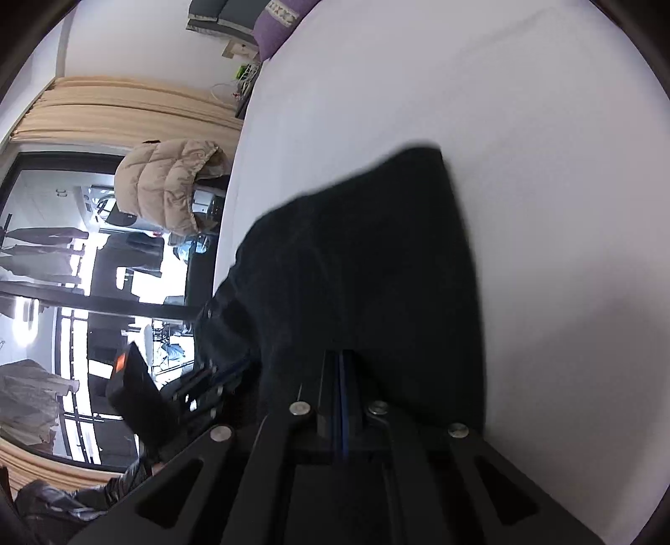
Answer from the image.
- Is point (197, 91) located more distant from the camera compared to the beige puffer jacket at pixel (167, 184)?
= yes
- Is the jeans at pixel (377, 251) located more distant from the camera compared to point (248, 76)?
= no
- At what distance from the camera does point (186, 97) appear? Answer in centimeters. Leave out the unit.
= 138.8
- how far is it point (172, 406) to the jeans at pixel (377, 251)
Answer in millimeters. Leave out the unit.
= 265
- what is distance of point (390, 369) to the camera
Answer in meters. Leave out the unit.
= 0.120
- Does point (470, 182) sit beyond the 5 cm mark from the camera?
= yes
